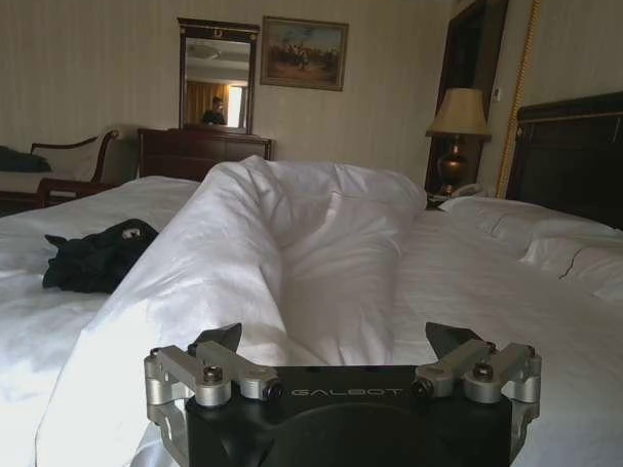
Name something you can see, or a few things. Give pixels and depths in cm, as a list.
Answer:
- T-shirt (94, 260): 72.8 cm
- bed (515, 306): 89.5 cm

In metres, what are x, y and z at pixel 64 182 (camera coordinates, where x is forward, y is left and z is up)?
(2.098, 1.288, 0.267)

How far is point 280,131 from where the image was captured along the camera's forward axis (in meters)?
3.935

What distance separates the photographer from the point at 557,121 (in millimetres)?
1963

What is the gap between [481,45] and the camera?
2.942 m

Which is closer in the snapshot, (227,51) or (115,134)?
(115,134)

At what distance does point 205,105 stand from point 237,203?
12.183 feet

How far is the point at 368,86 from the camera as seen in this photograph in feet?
12.681

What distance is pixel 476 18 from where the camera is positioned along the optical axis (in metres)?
3.270

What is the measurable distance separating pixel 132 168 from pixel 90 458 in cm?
378.5

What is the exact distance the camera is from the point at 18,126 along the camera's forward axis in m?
3.848

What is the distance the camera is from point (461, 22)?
135.54 inches

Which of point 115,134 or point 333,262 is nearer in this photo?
point 333,262

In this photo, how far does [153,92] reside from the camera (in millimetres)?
3820

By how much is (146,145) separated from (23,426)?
332.3 centimetres

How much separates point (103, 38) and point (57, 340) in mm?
4006

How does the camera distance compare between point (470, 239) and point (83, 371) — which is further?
point (470, 239)

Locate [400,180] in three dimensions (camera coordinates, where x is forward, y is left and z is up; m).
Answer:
(1.188, -0.262, 0.156)
